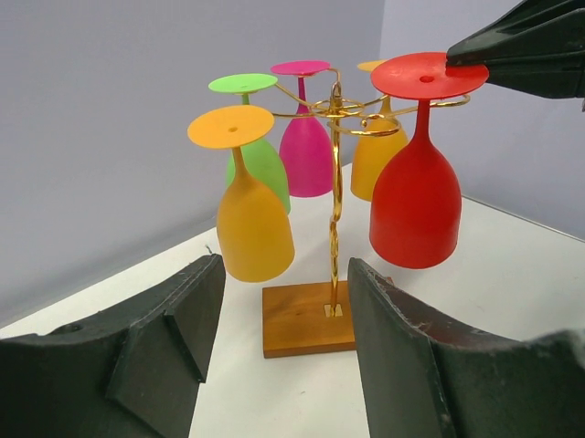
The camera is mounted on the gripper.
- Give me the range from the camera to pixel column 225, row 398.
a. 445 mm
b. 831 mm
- a
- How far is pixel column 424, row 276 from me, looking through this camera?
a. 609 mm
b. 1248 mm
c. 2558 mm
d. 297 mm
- a
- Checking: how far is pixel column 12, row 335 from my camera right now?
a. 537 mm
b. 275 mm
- a
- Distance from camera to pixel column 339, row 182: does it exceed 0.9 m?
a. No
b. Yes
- a
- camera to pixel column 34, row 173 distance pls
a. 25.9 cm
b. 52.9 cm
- b
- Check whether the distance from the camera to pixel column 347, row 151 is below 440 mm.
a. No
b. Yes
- a
